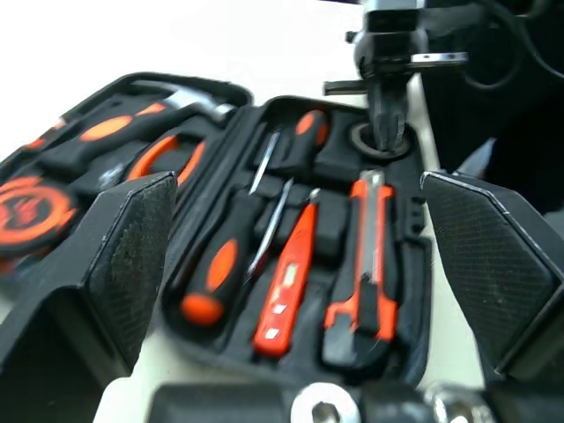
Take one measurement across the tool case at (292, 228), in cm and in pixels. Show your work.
Physical size ≈ 23.8 cm
Opposite edges: (55, 232), (423, 226)
Apparent size = √((423 - 55)² + (232 - 226)²) = 368 px
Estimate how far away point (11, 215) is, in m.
0.221
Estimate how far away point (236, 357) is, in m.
0.181
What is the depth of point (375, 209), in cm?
24.3
